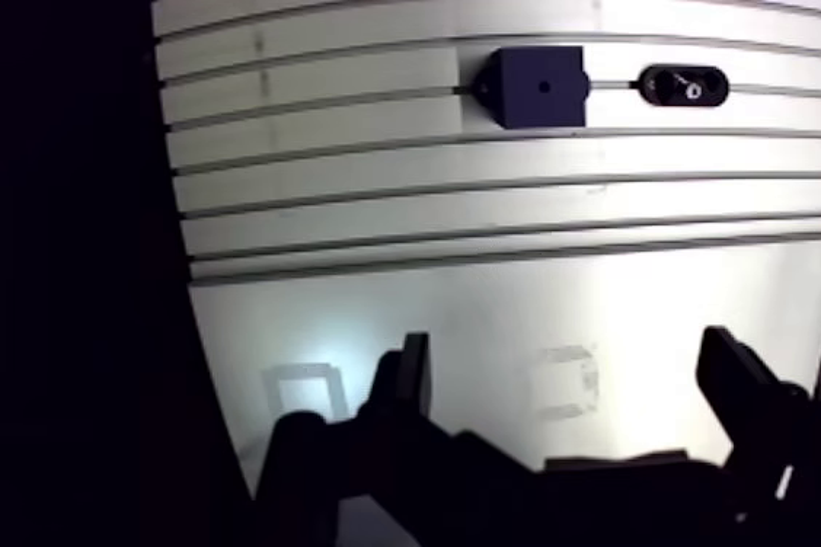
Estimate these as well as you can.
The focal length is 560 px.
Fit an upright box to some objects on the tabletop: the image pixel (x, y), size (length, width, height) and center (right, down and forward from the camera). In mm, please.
1. dark blue box: [521, 88]; [97, 73, 72]; [108, -175, 498] mm
2. black oval plastic part: [658, 85]; [98, 43, 54]; [278, -193, 492] mm

